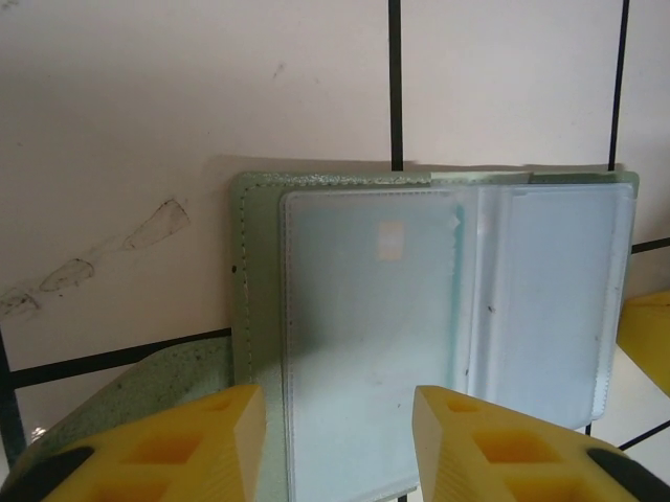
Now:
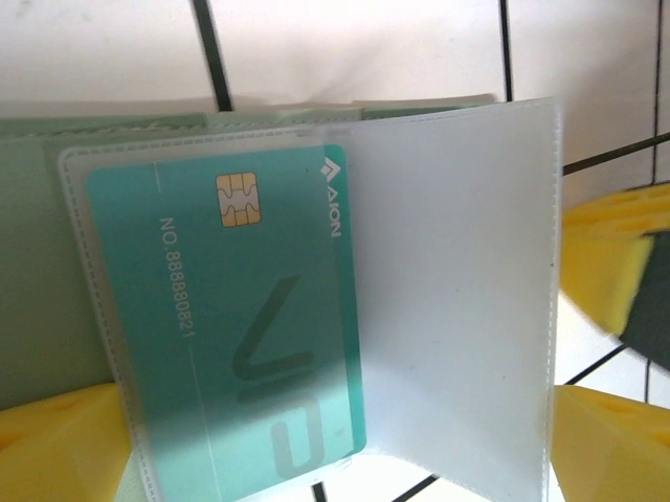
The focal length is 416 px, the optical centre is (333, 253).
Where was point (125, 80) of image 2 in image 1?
[332, 130]
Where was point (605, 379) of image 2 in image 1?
[658, 448]
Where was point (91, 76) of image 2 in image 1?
[310, 125]
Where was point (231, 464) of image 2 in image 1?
[348, 467]
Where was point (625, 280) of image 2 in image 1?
out of view
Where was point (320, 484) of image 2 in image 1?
[406, 501]
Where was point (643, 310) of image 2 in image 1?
out of view
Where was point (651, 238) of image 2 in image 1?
out of view
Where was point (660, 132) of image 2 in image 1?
out of view
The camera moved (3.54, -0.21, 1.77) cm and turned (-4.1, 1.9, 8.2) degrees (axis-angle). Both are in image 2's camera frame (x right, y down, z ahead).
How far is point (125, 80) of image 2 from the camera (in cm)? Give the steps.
Same point in image 1: (332, 130)
Lens distortion: small
Without the rotation = (332, 130) rotated by (4.1, -1.9, -8.2) degrees = (298, 99)
Disparity in x = 298 - 125 = 173 px
Pixels from centre = 298 - 333 = -35 px
Depth = (focal length * move right - pixels from centre * move ahead) / disparity = (416 * 3.54 - (-35) * 1.77) / 173 = (1472.64 - (-61.95)) / 173 = 1534.59 / 173 = 8.9 cm
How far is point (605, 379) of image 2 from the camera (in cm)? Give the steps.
Same point in image 1: (658, 448)
Lens distortion: small
Without the rotation = (658, 448) rotated by (4.1, -1.9, -8.2) degrees = (649, 364)
Disparity in x = 649 - 605 = 44 px
Pixels from centre = 649 - 333 = 316 px
Depth = (focal length * move right - pixels from centre * move ahead) / disparity = (416 * 3.54 - 316 * 1.77) / 44 = (1472.64 - 559.32) / 44 = 913.32 / 44 = 20.8 cm
